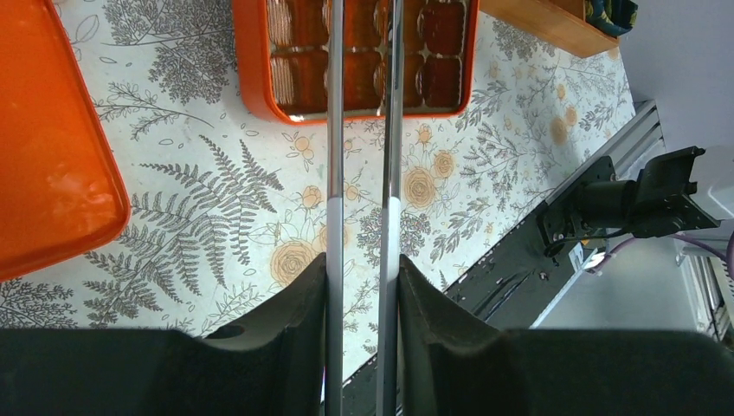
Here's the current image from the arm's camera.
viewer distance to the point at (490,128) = 43 centimetres.
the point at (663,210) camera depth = 41 centimetres.
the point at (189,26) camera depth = 26 centimetres.
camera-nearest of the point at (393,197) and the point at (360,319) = The point at (393,197).
